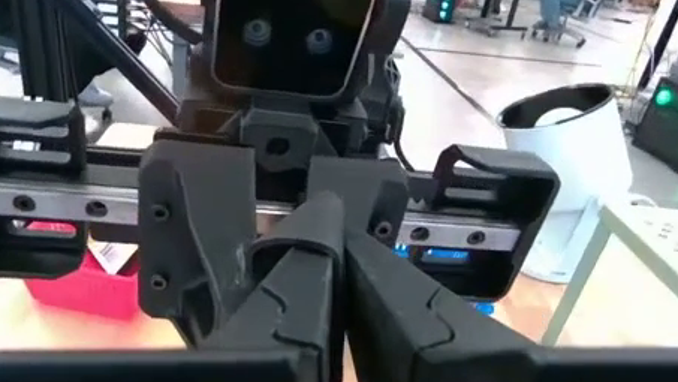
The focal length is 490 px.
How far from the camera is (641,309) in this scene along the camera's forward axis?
0.523 m

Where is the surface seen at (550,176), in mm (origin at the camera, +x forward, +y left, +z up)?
(161, -66, 5)

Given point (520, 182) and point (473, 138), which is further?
point (473, 138)

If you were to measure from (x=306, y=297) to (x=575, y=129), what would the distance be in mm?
444

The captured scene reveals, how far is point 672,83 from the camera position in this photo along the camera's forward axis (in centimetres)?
316.8

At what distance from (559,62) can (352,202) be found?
5.039 metres

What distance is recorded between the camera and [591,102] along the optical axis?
1.622 ft

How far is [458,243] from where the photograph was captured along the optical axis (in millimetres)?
171

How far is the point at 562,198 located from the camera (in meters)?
0.493

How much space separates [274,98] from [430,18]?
5679 mm

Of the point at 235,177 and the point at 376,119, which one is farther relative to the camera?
the point at 376,119

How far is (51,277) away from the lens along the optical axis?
15.1cm

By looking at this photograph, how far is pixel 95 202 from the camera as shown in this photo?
0.142 metres

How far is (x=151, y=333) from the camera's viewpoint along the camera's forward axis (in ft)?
1.277

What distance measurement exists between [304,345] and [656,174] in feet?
11.383

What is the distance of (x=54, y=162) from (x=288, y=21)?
0.084 m

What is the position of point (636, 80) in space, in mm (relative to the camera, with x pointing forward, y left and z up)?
(3769, -2203, 830)

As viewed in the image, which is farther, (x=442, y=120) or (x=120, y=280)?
(x=442, y=120)

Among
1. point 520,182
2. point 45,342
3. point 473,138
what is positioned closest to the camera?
point 520,182

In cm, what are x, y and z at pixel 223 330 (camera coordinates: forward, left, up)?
(6.3, 1.5, -1.8)

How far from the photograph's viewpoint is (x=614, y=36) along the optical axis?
4935 mm

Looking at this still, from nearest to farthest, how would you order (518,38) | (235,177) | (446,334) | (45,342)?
(446,334), (235,177), (45,342), (518,38)

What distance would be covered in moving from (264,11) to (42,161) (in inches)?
3.22
